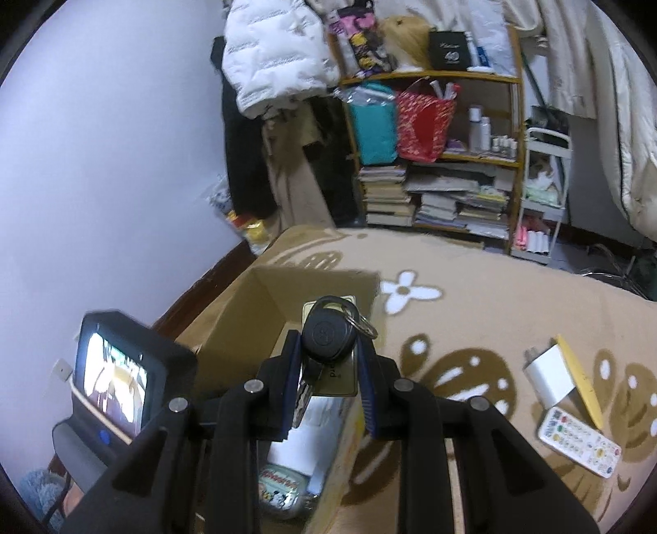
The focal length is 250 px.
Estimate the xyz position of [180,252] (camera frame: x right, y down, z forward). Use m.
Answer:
(-0.685, -0.095, 1.034)

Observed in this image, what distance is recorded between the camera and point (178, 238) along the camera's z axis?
100.7 cm

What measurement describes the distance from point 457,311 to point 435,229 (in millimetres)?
825

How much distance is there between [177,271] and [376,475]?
1.159 meters

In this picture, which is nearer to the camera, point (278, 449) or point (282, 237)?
point (278, 449)

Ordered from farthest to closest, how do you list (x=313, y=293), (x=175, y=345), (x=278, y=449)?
(x=313, y=293)
(x=278, y=449)
(x=175, y=345)

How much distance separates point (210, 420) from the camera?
65 mm

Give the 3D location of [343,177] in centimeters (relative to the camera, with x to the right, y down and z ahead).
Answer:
(7.0, -43.8, 110.8)

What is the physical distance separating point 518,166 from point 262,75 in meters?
0.918

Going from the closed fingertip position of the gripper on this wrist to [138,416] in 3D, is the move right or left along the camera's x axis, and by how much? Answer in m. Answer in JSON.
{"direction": "left", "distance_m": 0.094}

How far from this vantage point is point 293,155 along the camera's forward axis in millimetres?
961

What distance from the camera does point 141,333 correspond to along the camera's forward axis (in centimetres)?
11.0

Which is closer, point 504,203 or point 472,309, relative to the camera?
point 472,309

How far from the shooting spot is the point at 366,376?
0.294ft

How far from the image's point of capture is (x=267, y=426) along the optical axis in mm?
65

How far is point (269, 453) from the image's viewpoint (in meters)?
0.198

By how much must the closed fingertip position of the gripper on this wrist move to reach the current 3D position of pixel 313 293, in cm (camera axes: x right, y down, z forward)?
(-1.7, -1.3, 15.0)

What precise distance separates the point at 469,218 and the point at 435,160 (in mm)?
285

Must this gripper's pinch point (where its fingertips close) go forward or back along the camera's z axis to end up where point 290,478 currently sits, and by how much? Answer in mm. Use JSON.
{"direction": "forward", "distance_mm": 44}

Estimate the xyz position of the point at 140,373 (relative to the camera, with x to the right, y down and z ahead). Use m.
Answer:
(-0.093, 0.050, 0.092)

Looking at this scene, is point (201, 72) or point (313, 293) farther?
point (201, 72)

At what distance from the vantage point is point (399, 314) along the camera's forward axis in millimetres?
325

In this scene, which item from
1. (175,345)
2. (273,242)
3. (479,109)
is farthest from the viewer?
(479,109)

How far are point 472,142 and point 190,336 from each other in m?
1.103

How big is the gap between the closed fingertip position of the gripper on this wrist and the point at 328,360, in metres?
0.020

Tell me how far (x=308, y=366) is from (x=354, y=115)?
0.942 m

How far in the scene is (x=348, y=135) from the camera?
1.003 meters
